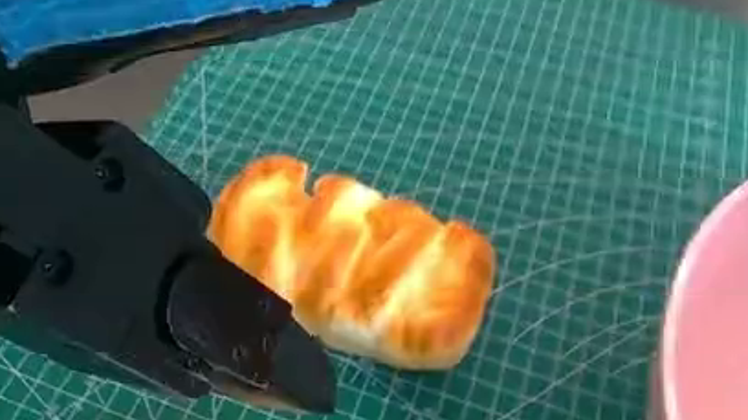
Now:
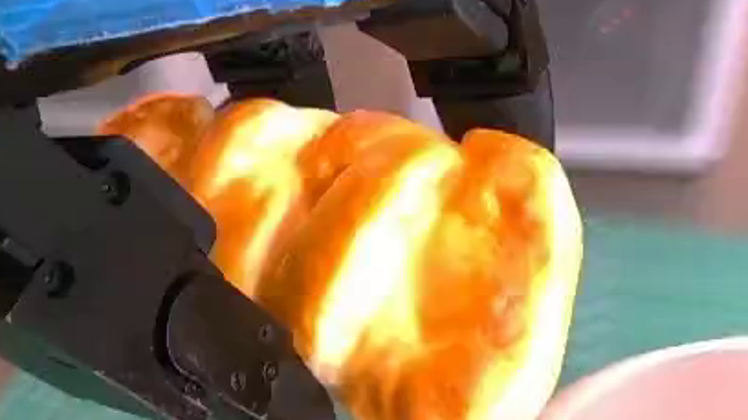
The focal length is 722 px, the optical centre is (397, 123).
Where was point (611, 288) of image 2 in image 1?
[718, 86]
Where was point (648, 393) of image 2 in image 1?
out of view
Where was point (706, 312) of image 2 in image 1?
out of view
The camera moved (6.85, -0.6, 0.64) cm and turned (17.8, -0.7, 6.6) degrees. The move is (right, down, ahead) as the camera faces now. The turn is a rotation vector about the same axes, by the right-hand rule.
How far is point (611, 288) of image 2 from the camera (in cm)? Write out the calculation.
In image 1: (718, 86)
Lens distortion: small
With the camera's turn undone = (718, 86) rotated by (-17.8, 0.7, -6.6) degrees = (743, 275)
Parallax in x = 743 - 611 = 132 px
Pixels from centre = 743 - 397 = 346 px
Depth = (focal length * move right - pixels from centre * move ahead) / parallax = (722 * 6.85 - 346 * 0.64) / 132 = (4945.7 - 221.44) / 132 = 4724.26 / 132 = 35.8 cm
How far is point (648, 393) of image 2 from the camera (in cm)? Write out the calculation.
In image 1: out of view, so can't triangulate
Estimated depth: about 20.6 cm
